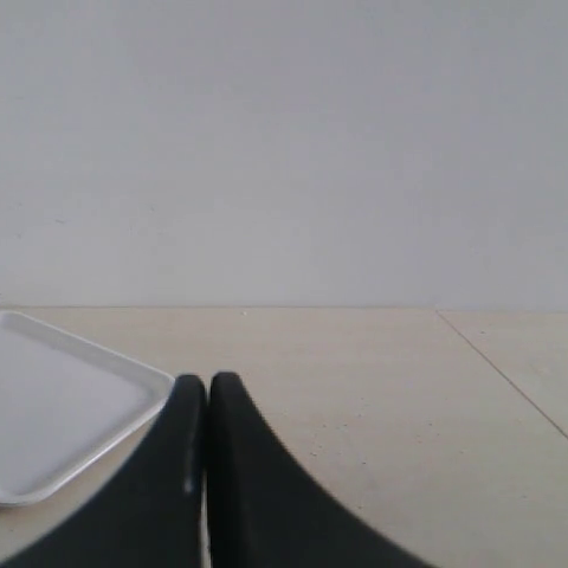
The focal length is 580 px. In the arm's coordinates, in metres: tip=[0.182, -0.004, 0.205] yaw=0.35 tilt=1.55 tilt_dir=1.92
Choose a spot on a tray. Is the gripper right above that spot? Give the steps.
Tray: pixel (2, 404)
Spot straight below the gripper: below the image
Gap right in the image ≈ -0.171 m
Gap up in the image ≈ 0.325 m
Image right, in the arm's axes = (cos(yaw), sin(yaw)) = (cos(0.35), sin(0.35)) = (0.939, 0.343)
Image up, in the arm's axes = (-sin(yaw), cos(yaw)) = (-0.343, 0.939)
Move = gap right × image right + gap up × image up = -0.171 × (0.939, 0.343) + 0.325 × (-0.343, 0.939) = (-0.272, 0.247) m
New position = tip + move = (0.182, -0.004) + (-0.272, 0.247) = (-0.090, 0.243) m
Distance to move = √((-0.272)² + 0.247²) = 0.367 m
Lined up (within 0.02 m)? 0.367 ≥ 0.02, so no
